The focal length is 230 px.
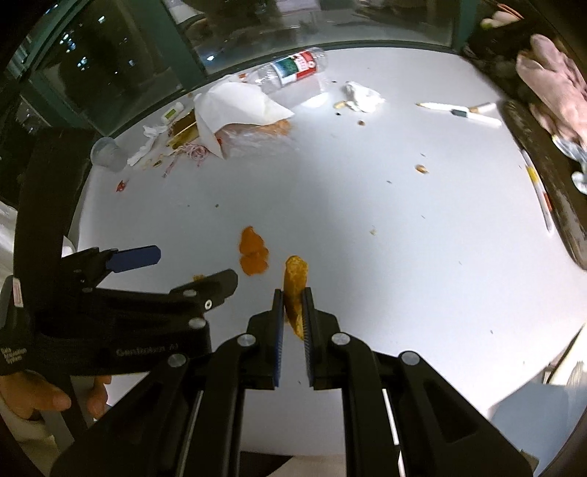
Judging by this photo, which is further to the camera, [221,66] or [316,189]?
[221,66]

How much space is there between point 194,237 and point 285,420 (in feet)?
0.878

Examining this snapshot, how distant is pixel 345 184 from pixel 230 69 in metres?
0.514

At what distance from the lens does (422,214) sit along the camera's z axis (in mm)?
240

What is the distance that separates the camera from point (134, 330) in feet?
0.226

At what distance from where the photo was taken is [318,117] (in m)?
0.335

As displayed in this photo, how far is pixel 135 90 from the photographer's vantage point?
1.470 feet

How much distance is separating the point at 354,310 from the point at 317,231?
10.0 cm

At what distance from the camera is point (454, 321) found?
18.8 cm

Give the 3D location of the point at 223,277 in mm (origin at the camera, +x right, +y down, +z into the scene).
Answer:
(-42, 22, 135)

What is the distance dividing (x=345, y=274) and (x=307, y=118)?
26.6cm

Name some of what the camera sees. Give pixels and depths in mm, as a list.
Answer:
- white table (403, 219): 243 mm

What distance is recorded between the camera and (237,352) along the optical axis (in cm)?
7.1

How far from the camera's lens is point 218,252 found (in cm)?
28.4

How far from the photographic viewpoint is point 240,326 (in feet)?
0.795

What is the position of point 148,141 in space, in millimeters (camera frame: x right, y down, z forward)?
(-337, -237, 411)

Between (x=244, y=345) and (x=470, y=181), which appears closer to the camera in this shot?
(x=244, y=345)

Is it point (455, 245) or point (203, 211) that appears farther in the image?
point (203, 211)
